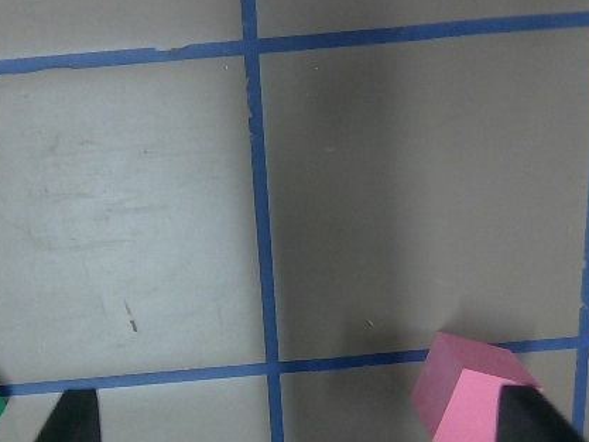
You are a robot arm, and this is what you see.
If I'm looking through this camera, how far away is the point at 225,165? Tell me briefly.
Maybe 459 mm.
How far off is the point at 149,174 from the point at 7,62? Tell me briefly.
I get 118 mm.
the point at 342,405 or the point at 7,62 nearer to camera
Tell me briefly.
The point at 7,62 is closer to the camera.
How far does the point at 543,134 lie from the point of view of this shot? Tell me briefly.
It's about 471 mm away.
I need the actual distance from the point at 180,12 to the point at 266,72, not the on-screen one. Tell me briefly.
approx 68 mm
What's the camera depth reading for the point at 180,12? Tell me briefly.
Maybe 431 mm.
